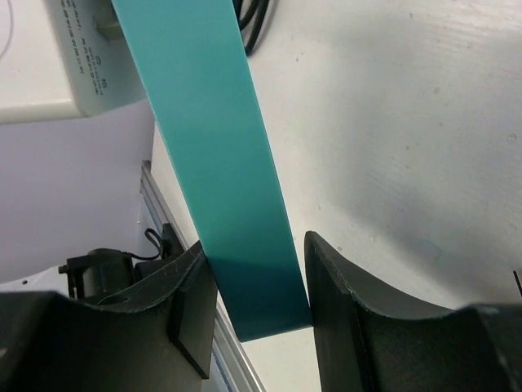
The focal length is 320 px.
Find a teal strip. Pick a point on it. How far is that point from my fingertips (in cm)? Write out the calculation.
Where the fingertips would meet: at (264, 239), depth ≈ 14.9 cm
Teal strip: at (185, 44), depth ≈ 8.9 cm
Forward = object depth − fingertip depth = 8.9 − 14.9 = -6.0 cm
Right of the fingertips ≈ -2.2 cm
Down from the fingertips ≈ -6.2 cm
Total distance = √(forward² + right² + down²) = √((-6.0)² + (-2.2)² + (-6.2)²) = 8.9 cm
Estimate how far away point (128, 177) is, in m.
0.66
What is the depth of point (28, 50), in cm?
8.1
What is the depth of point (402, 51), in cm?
17.1
